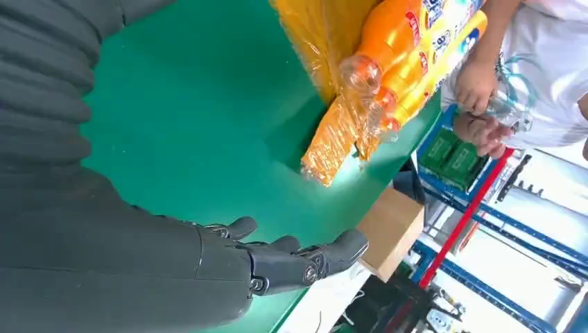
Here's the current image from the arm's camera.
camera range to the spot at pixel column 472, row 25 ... 0.510 m.
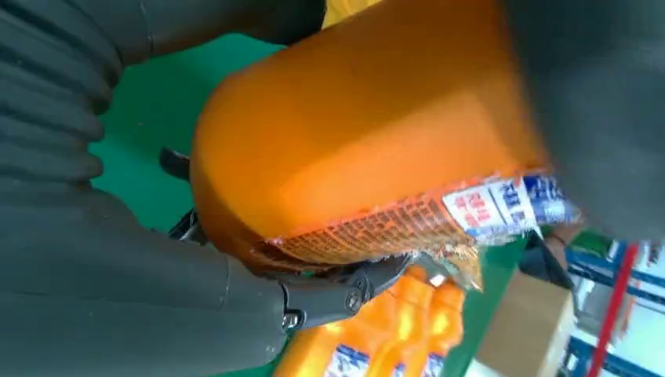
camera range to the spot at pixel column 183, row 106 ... 0.209 m.
